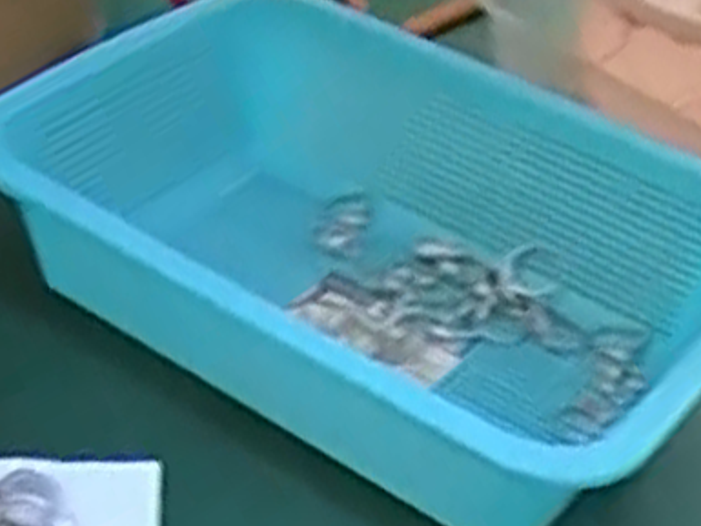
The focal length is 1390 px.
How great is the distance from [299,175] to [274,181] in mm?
11

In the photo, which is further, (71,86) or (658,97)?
(658,97)

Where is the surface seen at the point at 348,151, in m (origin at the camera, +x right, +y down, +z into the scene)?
(-0.001, -0.048, 0.603)

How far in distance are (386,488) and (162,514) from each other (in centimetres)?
7.6

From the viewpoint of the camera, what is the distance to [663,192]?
1.777 ft

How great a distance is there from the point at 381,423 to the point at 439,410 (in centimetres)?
4.0

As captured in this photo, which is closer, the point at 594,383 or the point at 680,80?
the point at 594,383

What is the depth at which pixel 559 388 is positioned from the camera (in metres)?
0.537

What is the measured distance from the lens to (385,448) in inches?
18.43

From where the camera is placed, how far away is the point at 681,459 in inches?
19.67

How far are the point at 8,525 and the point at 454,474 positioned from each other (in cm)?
14.6

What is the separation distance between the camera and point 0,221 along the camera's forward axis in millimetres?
585

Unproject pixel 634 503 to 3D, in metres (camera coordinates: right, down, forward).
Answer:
(0.097, 0.082, 0.480)

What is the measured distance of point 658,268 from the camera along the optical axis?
1.775ft

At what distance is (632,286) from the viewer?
1.800 ft

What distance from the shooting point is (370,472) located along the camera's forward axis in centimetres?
47.2

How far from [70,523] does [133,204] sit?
6.43 inches

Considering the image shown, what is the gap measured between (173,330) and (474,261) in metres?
0.137

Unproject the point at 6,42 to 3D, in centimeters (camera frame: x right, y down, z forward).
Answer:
(-15.0, -9.6, 60.1)

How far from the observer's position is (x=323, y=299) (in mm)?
558
